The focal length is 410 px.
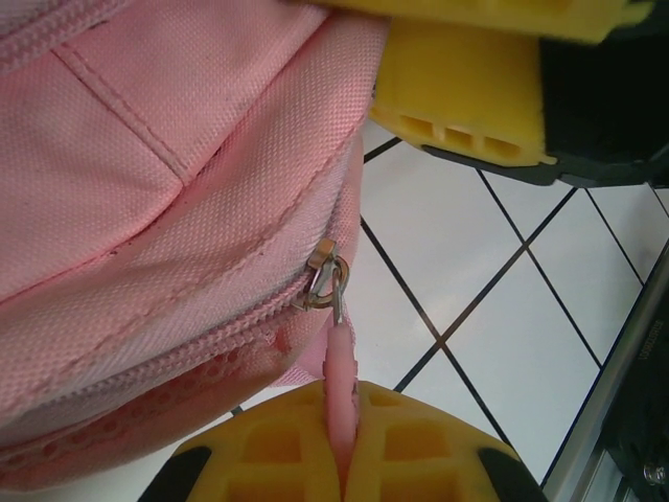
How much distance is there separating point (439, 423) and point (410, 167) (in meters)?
0.182

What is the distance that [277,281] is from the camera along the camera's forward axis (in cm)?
8.1

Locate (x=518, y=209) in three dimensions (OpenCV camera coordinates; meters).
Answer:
(0.123, -0.029, 0.273)

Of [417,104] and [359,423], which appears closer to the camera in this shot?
[359,423]

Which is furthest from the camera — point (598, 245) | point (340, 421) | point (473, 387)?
point (598, 245)

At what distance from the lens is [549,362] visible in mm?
250

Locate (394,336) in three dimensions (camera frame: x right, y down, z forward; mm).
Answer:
(30, 40, 201)

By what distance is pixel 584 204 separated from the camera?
0.313m

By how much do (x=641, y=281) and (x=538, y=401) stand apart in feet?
0.551

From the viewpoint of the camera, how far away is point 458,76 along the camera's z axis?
0.326 feet

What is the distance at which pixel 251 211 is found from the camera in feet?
0.239

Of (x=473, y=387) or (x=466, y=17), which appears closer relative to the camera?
(x=466, y=17)

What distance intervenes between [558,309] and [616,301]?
7.2 centimetres

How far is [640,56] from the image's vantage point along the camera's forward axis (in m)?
0.086

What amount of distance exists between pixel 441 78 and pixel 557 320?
0.219m

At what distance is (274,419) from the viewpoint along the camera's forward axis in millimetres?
73

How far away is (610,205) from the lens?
33.2 cm

